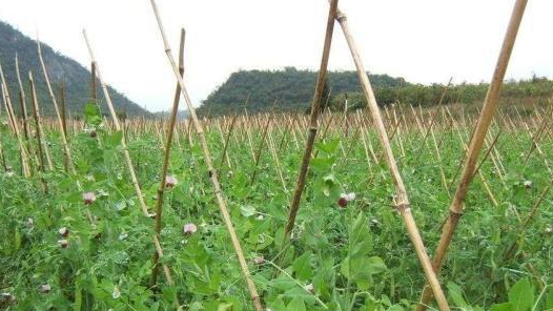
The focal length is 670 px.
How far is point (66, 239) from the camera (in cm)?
448.3
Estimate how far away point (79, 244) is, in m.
4.31
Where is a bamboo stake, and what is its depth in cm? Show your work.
Pixel: (167, 161)
Endpoints: (150, 285), (184, 30)
Size in the image = sqrt((184 - 150)**2 + (285 - 30)**2) = 257 px
Actual size ~ 140.0 cm
Distance = focal length * actual size / size in the image = 670 * 140.0 / 257 = 365.0 cm
